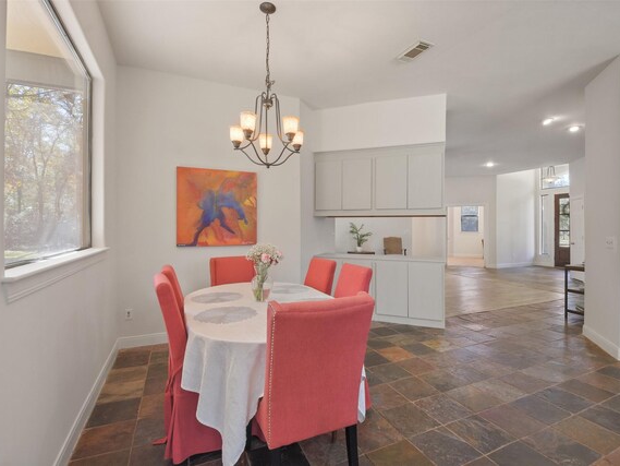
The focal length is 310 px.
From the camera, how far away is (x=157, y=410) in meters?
2.22

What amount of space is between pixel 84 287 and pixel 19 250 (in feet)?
2.60

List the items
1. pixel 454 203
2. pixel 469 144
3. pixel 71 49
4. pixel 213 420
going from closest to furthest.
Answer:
pixel 213 420
pixel 71 49
pixel 469 144
pixel 454 203

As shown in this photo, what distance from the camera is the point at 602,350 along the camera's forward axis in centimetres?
317

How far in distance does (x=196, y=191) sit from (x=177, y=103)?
3.29 ft

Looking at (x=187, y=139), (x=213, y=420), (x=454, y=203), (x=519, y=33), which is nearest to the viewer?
(x=213, y=420)

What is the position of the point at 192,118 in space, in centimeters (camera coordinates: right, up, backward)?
(-133, 130, -359)

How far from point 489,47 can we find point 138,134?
3.61m

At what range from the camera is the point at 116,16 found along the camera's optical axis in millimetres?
2576

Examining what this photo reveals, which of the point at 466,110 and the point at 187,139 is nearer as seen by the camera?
the point at 187,139

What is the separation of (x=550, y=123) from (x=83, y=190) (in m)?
6.30

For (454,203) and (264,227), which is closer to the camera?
(264,227)

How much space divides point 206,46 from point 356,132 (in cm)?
220

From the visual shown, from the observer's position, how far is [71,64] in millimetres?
2201

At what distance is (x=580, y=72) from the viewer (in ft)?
10.9

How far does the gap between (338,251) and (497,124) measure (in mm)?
3414

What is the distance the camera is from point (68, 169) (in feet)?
6.78

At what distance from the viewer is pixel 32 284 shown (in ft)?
4.46

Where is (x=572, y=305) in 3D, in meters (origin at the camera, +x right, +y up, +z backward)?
(4.19, -1.15, -4.88)

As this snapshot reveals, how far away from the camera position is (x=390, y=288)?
4182 mm

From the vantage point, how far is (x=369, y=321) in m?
1.39

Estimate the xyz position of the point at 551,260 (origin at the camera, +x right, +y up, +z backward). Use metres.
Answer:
(7.62, -0.86, -9.65)

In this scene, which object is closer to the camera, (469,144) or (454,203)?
(469,144)
